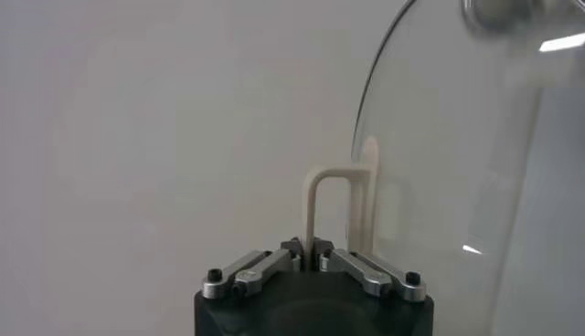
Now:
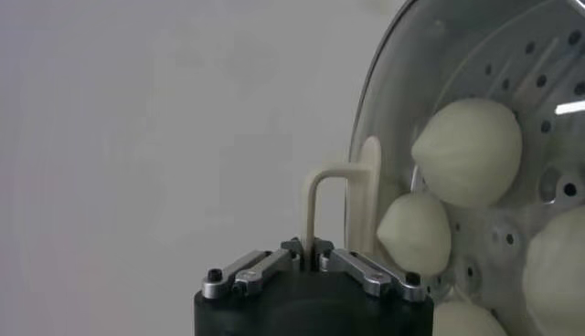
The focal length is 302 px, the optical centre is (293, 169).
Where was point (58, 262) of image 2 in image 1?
[184, 49]
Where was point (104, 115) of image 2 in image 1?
out of view
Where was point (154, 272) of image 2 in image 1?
[262, 60]
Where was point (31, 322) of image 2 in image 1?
[164, 100]
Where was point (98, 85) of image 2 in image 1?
out of view
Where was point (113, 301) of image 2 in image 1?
[227, 86]
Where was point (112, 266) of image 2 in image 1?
[227, 53]
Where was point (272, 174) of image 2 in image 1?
out of view
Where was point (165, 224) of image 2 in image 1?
[274, 15]
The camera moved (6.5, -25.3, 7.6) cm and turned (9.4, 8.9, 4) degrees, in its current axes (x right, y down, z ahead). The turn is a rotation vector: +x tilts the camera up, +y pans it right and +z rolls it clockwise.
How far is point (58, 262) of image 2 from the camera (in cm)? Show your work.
Match in image 1: (184, 49)
Lens distortion: small
Without the rotation = (184, 49) rotated by (-9.4, -8.9, -4) degrees = (128, 106)
Shift in y = 106 - 262 = -156 px
Pixels from centre = 106 - 169 = -63 px
Depth = (focal length × move down - pixels from centre × move ahead) / shift = (302 × (-25.3) - (-63) × 7.6) / (-156) = (-7640.6 - (-478.8)) / (-156) = -7161.8 / (-156) = 45.9 cm
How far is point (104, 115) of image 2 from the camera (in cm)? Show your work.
Match in image 1: out of view, so can't triangulate
Depth ≈ 44.3 cm
